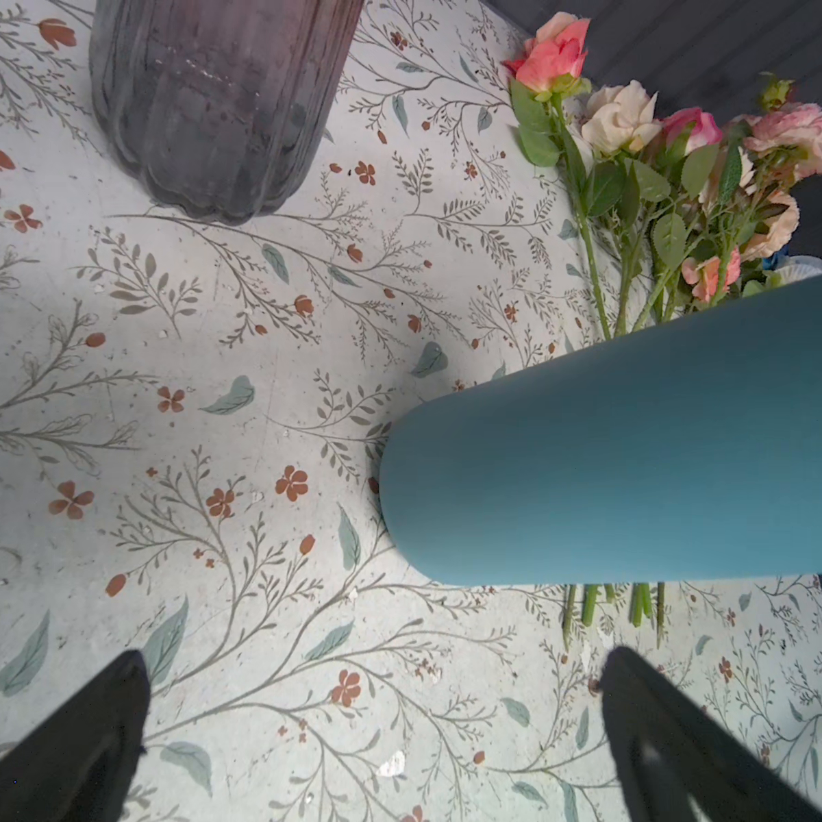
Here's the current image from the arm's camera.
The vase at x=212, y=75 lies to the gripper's left.
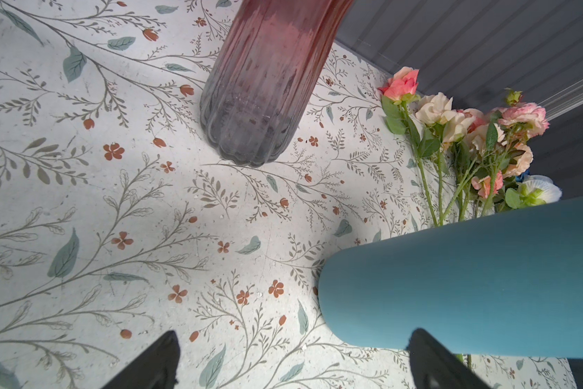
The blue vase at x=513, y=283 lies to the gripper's right.
